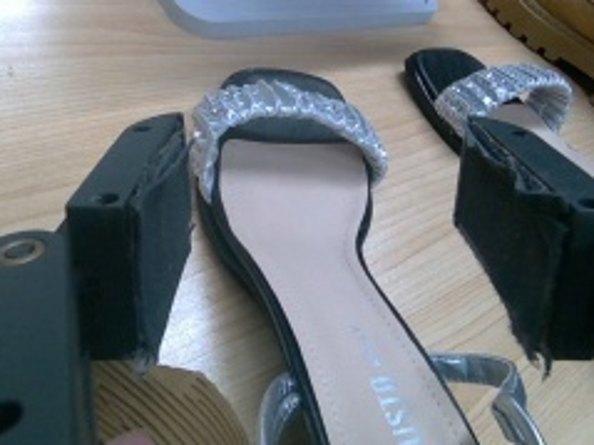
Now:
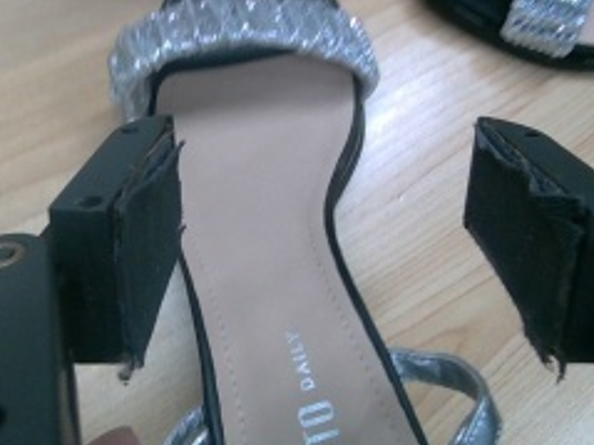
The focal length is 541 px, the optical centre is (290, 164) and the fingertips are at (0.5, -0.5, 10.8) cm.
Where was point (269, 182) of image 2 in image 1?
[311, 228]
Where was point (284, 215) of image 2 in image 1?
[327, 251]
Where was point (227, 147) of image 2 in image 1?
[277, 200]
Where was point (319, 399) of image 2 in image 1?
[384, 374]
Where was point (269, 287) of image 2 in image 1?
[329, 295]
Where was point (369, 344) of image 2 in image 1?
[411, 343]
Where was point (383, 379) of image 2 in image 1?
[427, 369]
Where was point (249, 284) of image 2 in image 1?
[313, 292]
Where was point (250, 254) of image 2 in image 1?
[308, 272]
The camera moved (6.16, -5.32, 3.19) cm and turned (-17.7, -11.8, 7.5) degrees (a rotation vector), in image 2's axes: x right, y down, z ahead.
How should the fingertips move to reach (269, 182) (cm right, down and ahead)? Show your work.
In image 1: (311, 228)
Lens distortion: small
Corrected for the turn = (311, 228) rotated by (17.7, 11.8, -7.5) degrees = (424, 47)
Shift in x = 424 - 269 = 155 px
Pixels from centre = 424 - 290 = 134 px
Depth = (focal length * move right - pixels from centre * move ahead) / shift = (541 * 6.16 - 134 * 3.19) / 155 = (3332.56 - 427.46) / 155 = 2905.1 / 155 = 18.7 cm
Right of the camera = (x - centre x) * depth / focal length = (269 - 290) * 18.7 / 541 = -0.7 cm
Down from the camera = (y - centre y) * depth / focal length = (182 - 164) * 18.7 / 541 = 0.6 cm
Offset = (right, down, depth) - fingertips = (-0.7, 0.6, 18.7) - (0.5, -0.5, 10.8) = (-1.2, 1.1, 7.9) cm
Between the fingers? no
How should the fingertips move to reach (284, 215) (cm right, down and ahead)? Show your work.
In image 1: (327, 251)
Lens distortion: small
Corrected for the turn = (327, 251) rotated by (17.7, 11.8, -7.5) degrees = (443, 69)
Shift in x = 443 - 284 = 159 px
Pixels from centre = 443 - 290 = 153 px
Depth = (focal length * move right - pixels from centre * move ahead) / shift = (541 * 6.16 - 153 * 3.19) / 159 = (3332.56 - 488.07) / 159 = 2844.49 / 159 = 17.9 cm
Right of the camera = (x - centre x) * depth / focal length = (284 - 290) * 17.9 / 541 = -0.2 cm
Down from the camera = (y - centre y) * depth / focal length = (215 - 164) * 17.9 / 541 = 1.7 cm
Offset = (right, down, depth) - fingertips = (-0.2, 1.7, 17.9) - (0.5, -0.5, 10.8) = (-0.7, 2.2, 7.1) cm
Between the fingers? no
